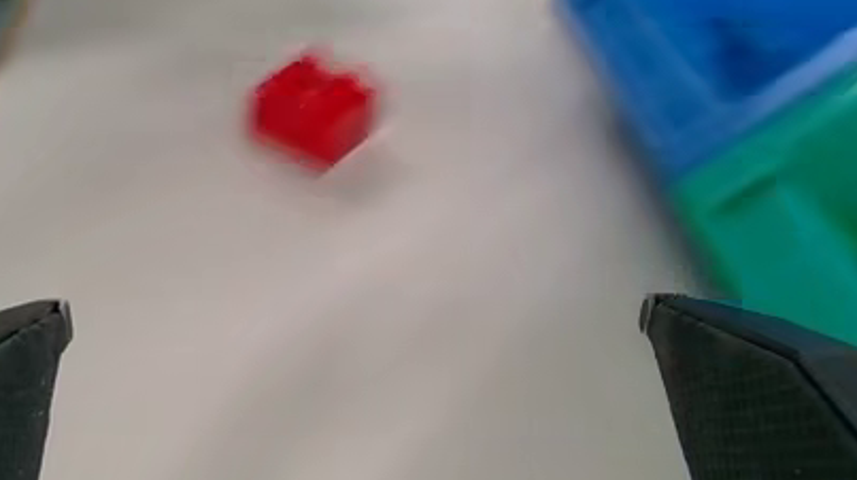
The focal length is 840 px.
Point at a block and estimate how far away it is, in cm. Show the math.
Pixel: (311, 109)
Endpoints: (262, 82), (365, 137)
Size in pixels = sqrt((365 - 262)**2 + (137 - 82)**2) = 117 px
Real size ~ 3.8 cm
Depth = focal length * real size / size in pixels = 840 * 3.8 / 117 = 27.3 cm
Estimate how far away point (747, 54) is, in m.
0.319
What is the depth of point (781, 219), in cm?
20.5
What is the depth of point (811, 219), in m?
0.198
